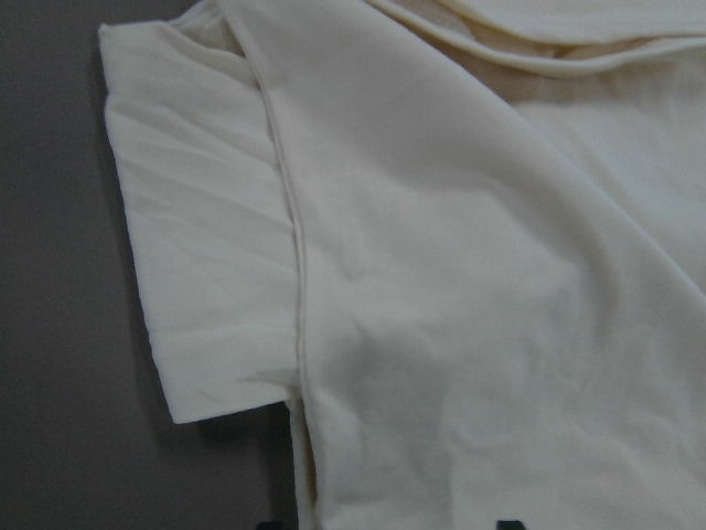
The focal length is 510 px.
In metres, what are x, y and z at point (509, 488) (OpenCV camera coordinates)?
(0.054, 0.077, 0.179)

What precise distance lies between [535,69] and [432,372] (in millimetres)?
134

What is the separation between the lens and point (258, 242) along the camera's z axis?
17.9 cm

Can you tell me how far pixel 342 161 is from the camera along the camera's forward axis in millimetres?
190

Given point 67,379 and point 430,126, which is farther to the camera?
point 430,126

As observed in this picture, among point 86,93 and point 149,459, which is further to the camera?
point 86,93

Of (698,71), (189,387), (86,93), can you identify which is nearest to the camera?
(189,387)

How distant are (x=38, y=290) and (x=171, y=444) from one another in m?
0.064

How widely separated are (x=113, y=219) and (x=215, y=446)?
3.24 inches

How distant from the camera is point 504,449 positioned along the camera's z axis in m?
0.181

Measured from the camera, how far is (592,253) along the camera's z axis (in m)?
0.196

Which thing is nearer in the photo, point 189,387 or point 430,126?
point 189,387

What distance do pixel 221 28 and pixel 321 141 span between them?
0.056 meters

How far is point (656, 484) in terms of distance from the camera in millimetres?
192

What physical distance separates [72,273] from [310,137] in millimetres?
94

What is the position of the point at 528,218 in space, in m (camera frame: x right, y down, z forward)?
(0.067, -0.019, 0.196)

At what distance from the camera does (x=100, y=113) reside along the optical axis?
17.9cm

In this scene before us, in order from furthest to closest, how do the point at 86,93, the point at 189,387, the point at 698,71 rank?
1. the point at 698,71
2. the point at 86,93
3. the point at 189,387

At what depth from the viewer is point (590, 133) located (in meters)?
0.217

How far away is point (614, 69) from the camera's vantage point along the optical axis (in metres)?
0.226

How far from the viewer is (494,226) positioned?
19.3 cm

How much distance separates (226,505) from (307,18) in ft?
0.560

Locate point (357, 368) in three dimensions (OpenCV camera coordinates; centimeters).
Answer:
(0.1, 3.3, 17.0)
